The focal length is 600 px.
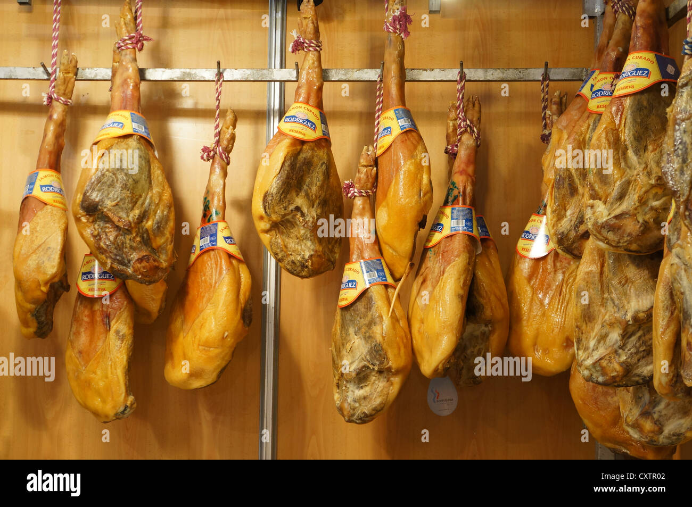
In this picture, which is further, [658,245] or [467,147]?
[467,147]

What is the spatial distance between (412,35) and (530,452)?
205 centimetres

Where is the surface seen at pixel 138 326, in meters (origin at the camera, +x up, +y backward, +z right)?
(-0.35, -2.82, -0.98)

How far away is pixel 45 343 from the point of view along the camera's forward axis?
9.30 feet

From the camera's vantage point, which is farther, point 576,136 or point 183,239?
point 183,239

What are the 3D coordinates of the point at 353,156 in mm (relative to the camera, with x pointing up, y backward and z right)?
(466, -2850, 37)

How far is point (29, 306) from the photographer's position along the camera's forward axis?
2441 millimetres

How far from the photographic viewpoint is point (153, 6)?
9.64 ft

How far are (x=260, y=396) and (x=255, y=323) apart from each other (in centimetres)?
34

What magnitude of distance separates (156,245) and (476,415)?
1.63 m

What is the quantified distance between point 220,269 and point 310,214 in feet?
1.46

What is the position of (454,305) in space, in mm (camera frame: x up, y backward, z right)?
(-193, -2227, 405)

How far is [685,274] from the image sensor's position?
1474mm

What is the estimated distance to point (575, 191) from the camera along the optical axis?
2.14 meters

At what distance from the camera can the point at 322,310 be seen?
2811 mm

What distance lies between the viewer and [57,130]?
2623 millimetres

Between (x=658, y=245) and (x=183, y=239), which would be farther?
(x=183, y=239)

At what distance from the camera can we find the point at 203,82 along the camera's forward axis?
2863 millimetres

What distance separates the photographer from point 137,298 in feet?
8.35

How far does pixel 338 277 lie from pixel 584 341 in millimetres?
1192
